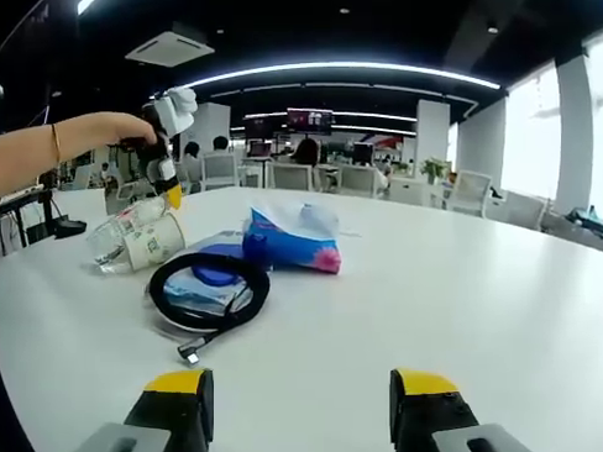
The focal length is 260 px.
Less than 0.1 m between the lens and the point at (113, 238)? No.
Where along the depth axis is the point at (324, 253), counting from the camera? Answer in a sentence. I'd say 0.343 m.
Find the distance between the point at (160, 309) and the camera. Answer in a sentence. I'd say 0.218 m.
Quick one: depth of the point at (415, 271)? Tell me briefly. Estimated at 0.364 m.
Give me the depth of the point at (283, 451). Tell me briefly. About 0.107 m.
